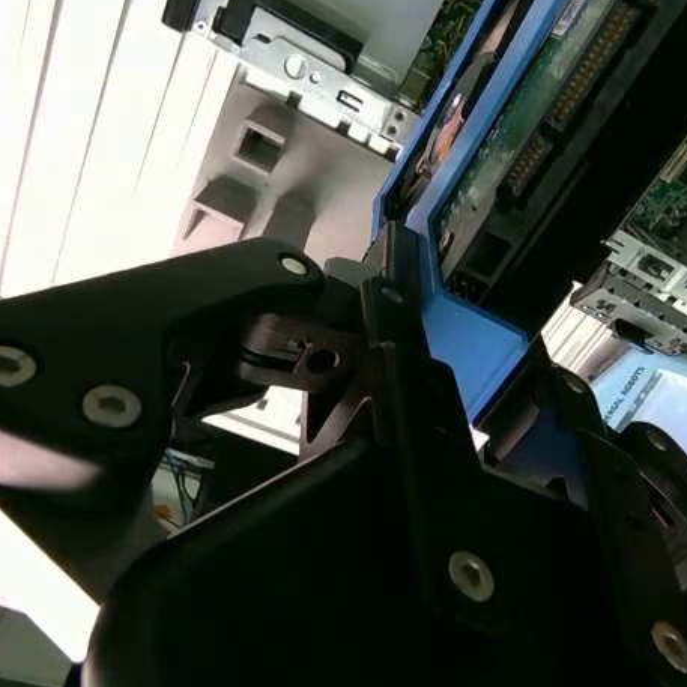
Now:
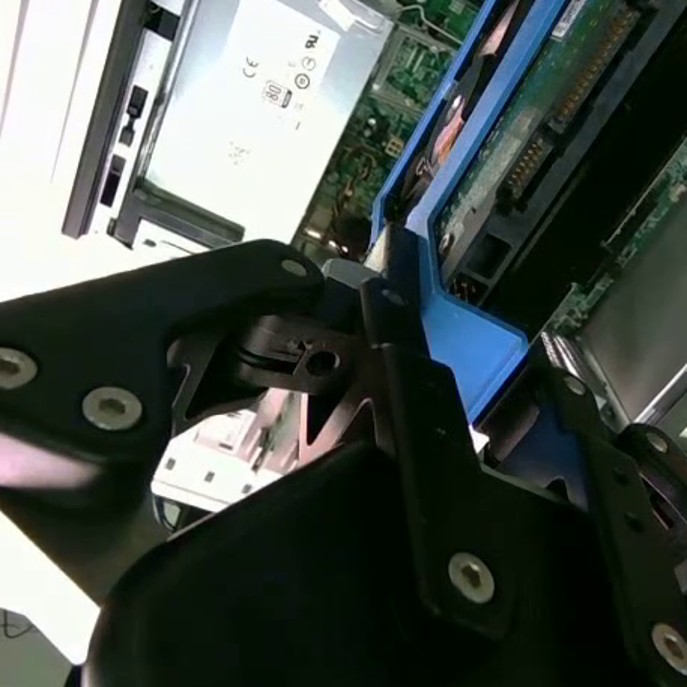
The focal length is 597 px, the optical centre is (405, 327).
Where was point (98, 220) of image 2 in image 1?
[204, 9]
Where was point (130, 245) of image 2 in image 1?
[239, 42]
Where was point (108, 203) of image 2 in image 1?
out of view
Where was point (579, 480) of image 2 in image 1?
on the gripper
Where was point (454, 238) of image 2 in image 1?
moved
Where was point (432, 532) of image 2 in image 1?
on the gripper
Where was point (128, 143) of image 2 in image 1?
out of view
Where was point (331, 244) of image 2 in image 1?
hidden
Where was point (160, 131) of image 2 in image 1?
out of view
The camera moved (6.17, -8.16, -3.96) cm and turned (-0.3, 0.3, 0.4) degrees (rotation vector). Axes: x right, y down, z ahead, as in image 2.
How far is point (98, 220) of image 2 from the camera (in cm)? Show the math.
Same point in image 1: (204, 9)
Lens distortion: small
Without the rotation = (204, 9) rotated by (0.3, -0.3, -0.4) degrees = (198, 6)
Shift in y = 6 - 220 = -214 px
Pixels from centre = 6 - 327 = -321 px
Depth = (focal length × move down - pixels from centre × move ahead) / shift = (597 × (-8.16) - (-321) × (-3.96)) / (-214) = (-4871.52 - 1271.16) / (-214) = -6142.68 / (-214) = 28.7 cm
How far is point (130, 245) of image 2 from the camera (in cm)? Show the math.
Same point in image 1: (239, 42)
Lens distortion: small
Without the rotation = (239, 42) rotated by (0.3, -0.3, -0.4) degrees = (233, 39)
Shift in y = 39 - 245 = -206 px
Pixels from centre = 39 - 327 = -288 px
Depth = (focal length × move down - pixels from centre × move ahead) / shift = (597 × (-8.16) - (-288) × (-3.96)) / (-206) = (-4871.52 - 1140.48) / (-206) = -6012 / (-206) = 29.2 cm
